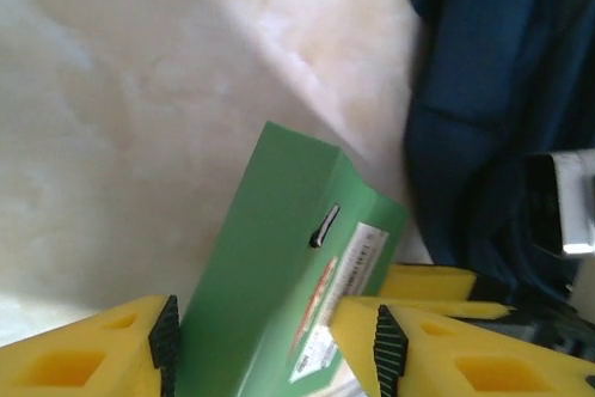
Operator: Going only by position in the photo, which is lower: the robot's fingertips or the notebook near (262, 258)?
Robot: the robot's fingertips
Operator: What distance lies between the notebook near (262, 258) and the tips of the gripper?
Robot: 1.5cm
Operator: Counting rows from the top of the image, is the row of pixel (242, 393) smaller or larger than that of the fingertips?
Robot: larger
